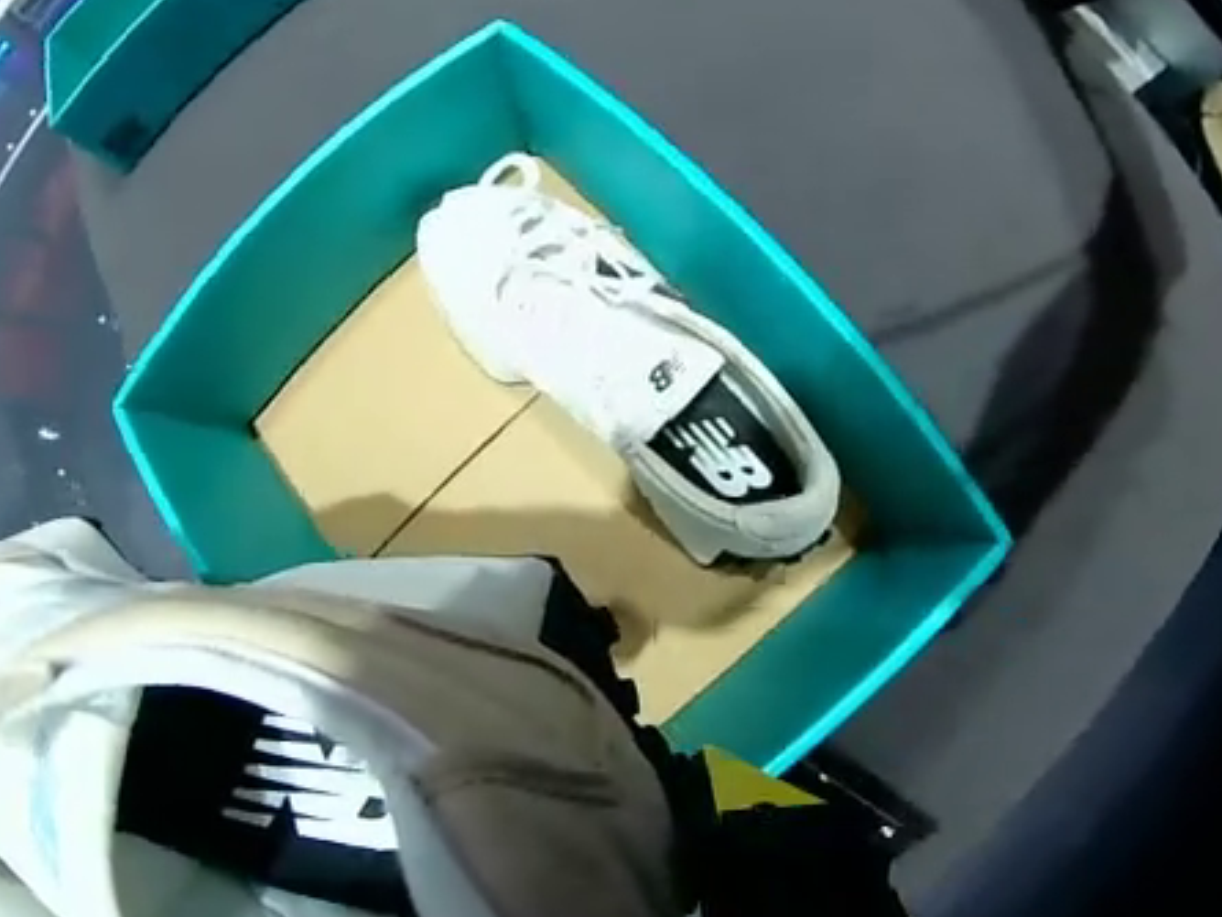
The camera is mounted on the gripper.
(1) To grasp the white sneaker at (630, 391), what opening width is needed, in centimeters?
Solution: about 7.4cm
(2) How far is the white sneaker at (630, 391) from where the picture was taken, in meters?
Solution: about 0.253m
